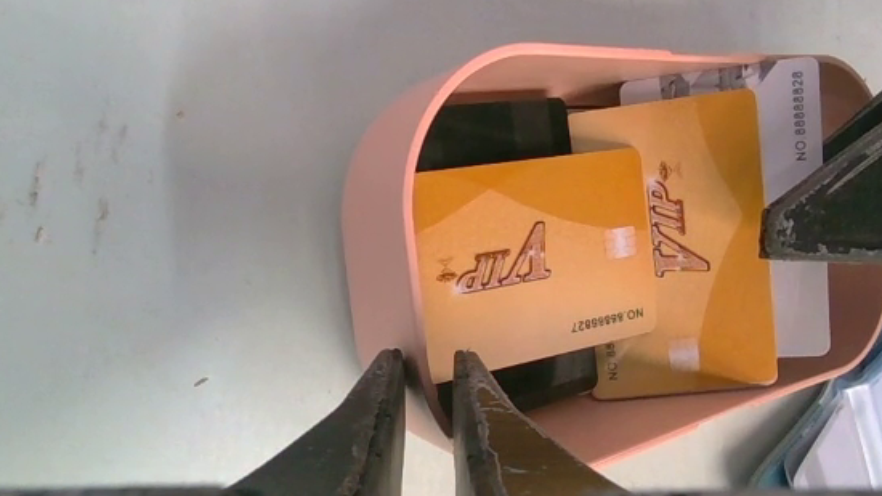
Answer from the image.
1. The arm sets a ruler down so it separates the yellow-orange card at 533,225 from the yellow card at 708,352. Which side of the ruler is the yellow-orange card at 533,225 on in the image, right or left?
Left.
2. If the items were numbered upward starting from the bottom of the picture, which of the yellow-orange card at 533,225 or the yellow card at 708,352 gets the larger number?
The yellow-orange card.
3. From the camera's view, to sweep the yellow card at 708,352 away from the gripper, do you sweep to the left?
No.
